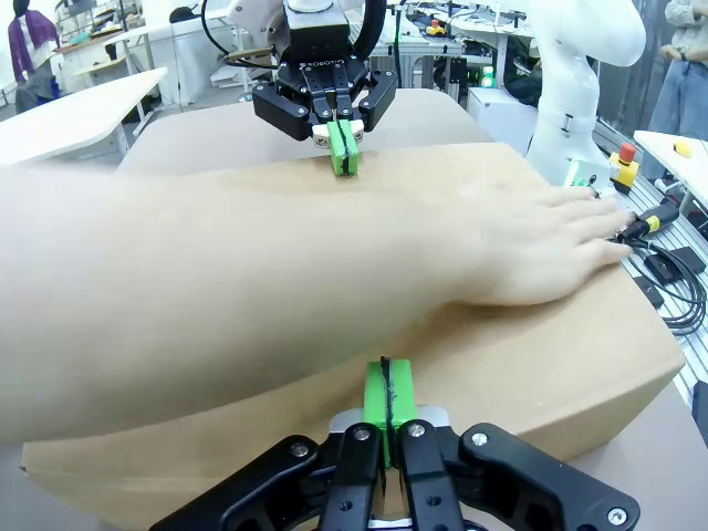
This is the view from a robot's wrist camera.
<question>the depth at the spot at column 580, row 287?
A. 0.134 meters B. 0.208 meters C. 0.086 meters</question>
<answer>B</answer>
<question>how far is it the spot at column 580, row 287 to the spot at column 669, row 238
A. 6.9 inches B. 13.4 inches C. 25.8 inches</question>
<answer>C</answer>
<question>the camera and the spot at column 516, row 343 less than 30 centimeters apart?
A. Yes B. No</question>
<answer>A</answer>
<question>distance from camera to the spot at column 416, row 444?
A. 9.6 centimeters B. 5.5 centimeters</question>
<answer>A</answer>
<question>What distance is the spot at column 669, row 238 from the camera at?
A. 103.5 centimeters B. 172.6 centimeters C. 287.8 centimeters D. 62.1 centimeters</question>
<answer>D</answer>
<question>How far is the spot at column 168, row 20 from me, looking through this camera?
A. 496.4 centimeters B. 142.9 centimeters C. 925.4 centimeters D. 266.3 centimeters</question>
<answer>D</answer>
